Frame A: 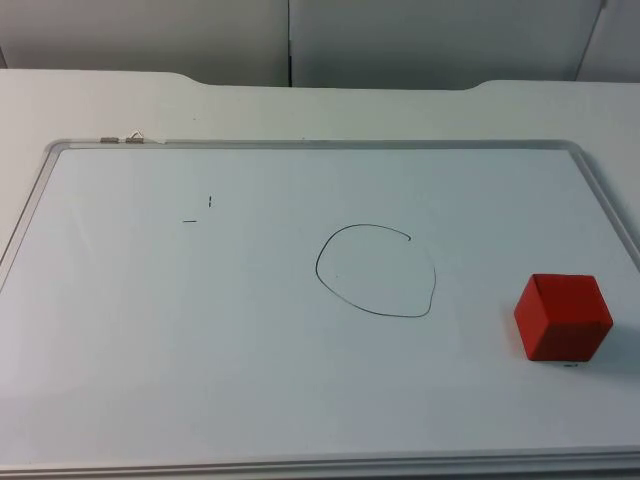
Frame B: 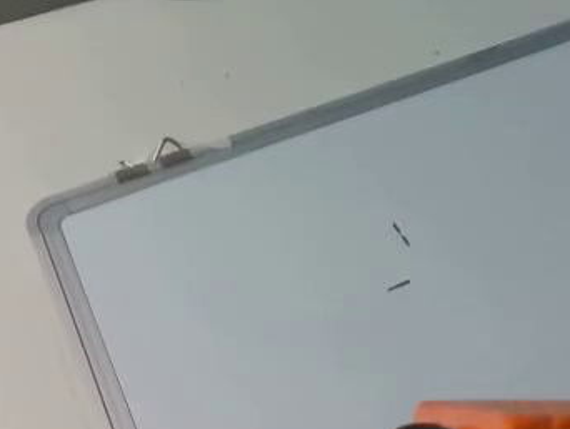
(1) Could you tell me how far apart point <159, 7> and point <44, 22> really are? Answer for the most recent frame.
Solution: 7.8 centimetres
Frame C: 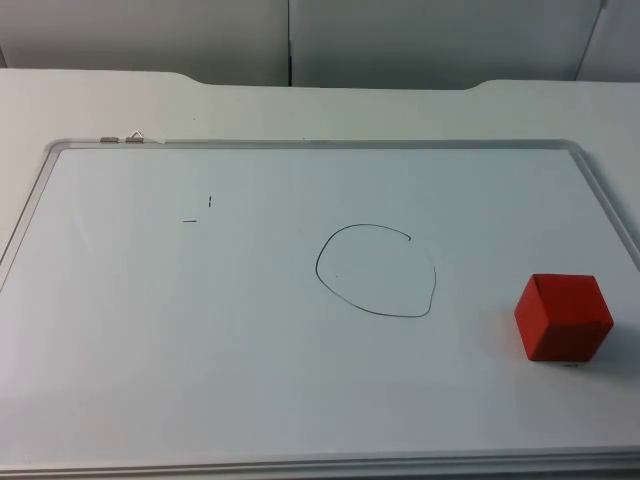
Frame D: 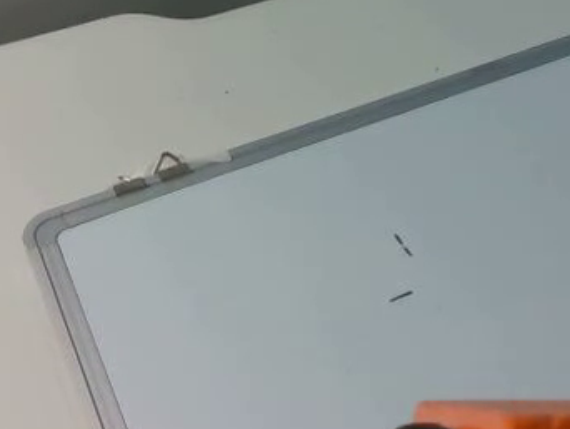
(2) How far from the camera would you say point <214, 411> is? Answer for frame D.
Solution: 48.3 centimetres
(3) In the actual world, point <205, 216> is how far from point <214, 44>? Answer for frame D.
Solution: 16.1 centimetres
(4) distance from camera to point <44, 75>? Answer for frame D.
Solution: 66.7 centimetres
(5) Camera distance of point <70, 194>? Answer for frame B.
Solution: 58.5 centimetres
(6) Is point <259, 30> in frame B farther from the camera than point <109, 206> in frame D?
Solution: yes
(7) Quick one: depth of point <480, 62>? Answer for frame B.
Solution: 63.9 centimetres
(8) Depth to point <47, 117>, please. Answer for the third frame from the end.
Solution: 63.2 centimetres
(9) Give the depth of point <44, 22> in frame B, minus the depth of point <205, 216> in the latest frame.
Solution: 12.5 centimetres
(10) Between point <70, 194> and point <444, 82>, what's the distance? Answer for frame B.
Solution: 23.6 centimetres
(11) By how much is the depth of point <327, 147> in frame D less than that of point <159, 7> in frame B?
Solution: 9.9 centimetres
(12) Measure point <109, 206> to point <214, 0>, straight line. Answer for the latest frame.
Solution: 26.2 centimetres
